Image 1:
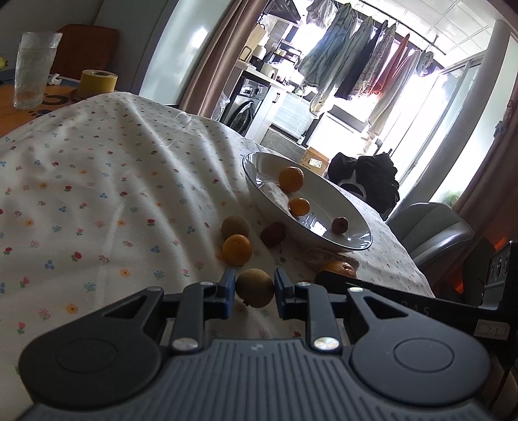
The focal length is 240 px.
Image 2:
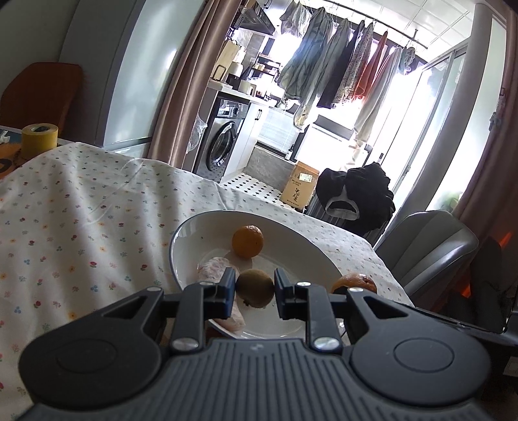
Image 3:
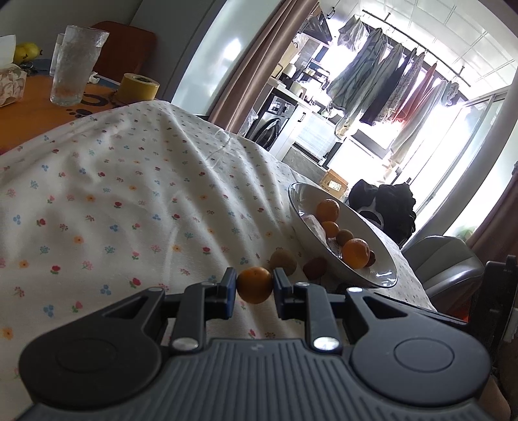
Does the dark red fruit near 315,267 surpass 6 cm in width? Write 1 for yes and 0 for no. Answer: 0
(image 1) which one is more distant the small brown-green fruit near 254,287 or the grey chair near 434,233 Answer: The grey chair.
